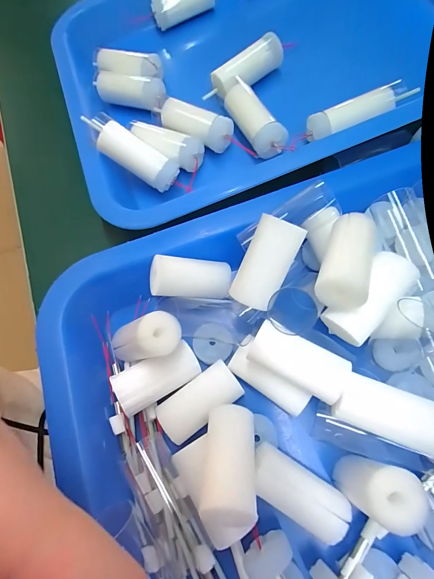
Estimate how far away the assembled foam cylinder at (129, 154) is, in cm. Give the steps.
Endpoints: (81, 118), (174, 182)
Real size ≈ 7.0 cm
Size in pixels = √((174 − 81)² + (182 − 118)²) = 113 px
Focal length ≈ 310 px
Distance from the camera = focal length × real size / size in pixels = 310 × 7.0 / 113 = 19.2 cm
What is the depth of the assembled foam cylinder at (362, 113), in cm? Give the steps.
Endpoints: (305, 134), (420, 87)
Real size ≈ 7.4 cm
Size in pixels = √((420 − 305)² + (134 − 87)²) = 124 px
Distance from the camera = focal length × real size / size in pixels = 310 × 7.4 / 124 = 18.5 cm
